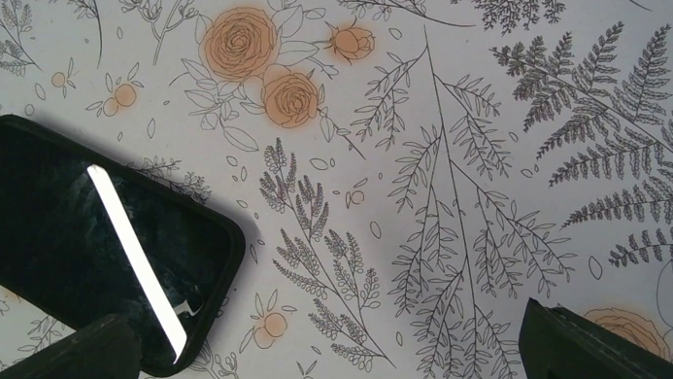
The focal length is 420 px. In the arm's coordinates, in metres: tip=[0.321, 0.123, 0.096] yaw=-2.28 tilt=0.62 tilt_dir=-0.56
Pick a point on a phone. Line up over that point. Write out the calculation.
Phone: at (99, 244)
Going straight down, the gripper lands at: (361, 299)
Error right in the image ≈ -0.121 m
Error up in the image ≈ 0.025 m
Image right, in the arm's axes = (cos(yaw), sin(yaw)) = (cos(-2.28), sin(-2.28)) = (-0.651, -0.759)
Image up, in the arm's axes = (-sin(yaw), cos(yaw)) = (0.759, -0.651)
Move = error right × image right + error up × image up = -0.121 × (-0.651, -0.759) + 0.025 × (0.759, -0.651) = (0.098, 0.076) m
Target = tip + move = (0.321, 0.123) + (0.098, 0.076) = (0.419, 0.199) m
Length of the move = √(0.098² + 0.076²) = 0.124 m
Lined up before the move (within 0.02 m)? 0.124 ≥ 0.02, so no
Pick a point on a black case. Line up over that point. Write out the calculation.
Black case: at (8, 120)
Going straight down, the gripper lands at: (361, 299)
Error right in the image ≈ -0.177 m
Error up in the image ≈ 0.087 m
Image right, in the arm's axes = (cos(yaw), sin(yaw)) = (cos(-2.28), sin(-2.28)) = (-0.651, -0.759)
Image up, in the arm's axes = (-sin(yaw), cos(yaw)) = (0.759, -0.651)
Move = error right × image right + error up × image up = -0.177 × (-0.651, -0.759) + 0.087 × (0.759, -0.651) = (0.181, 0.078) m
Target = tip + move = (0.321, 0.123) + (0.181, 0.078) = (0.502, 0.201) m
Length of the move = √(0.181² + 0.078²) = 0.197 m
Lined up before the move (within 0.02 m)? 0.197 ≥ 0.02, so no
